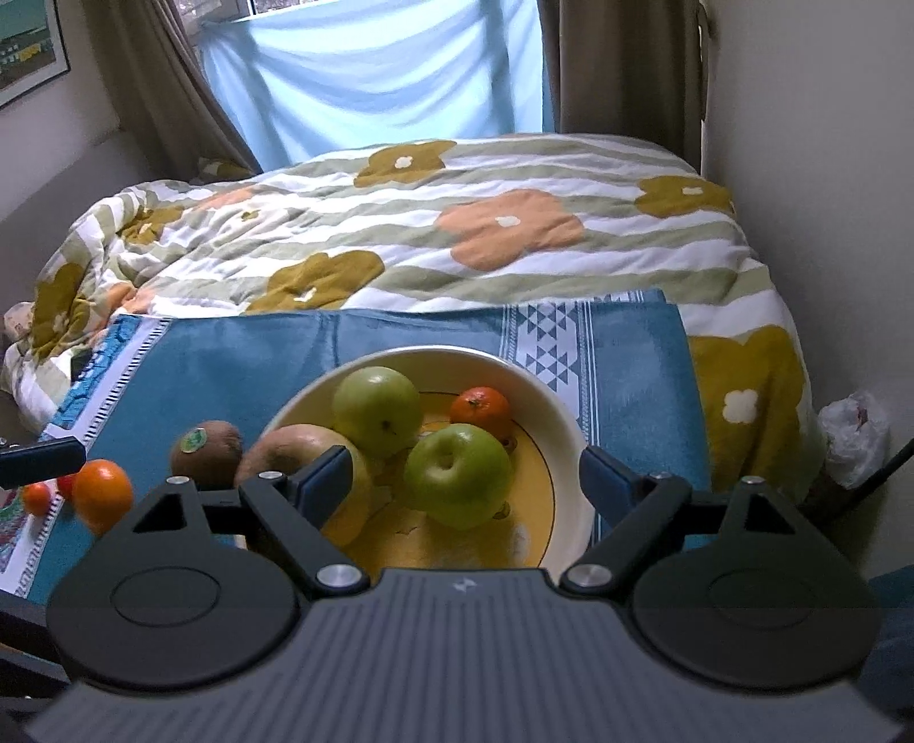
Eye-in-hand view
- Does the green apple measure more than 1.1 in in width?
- Yes
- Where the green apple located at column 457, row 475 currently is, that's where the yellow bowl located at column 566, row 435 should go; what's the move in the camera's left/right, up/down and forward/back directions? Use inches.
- Left: 2.3 in, down: 0.5 in and back: 1.1 in
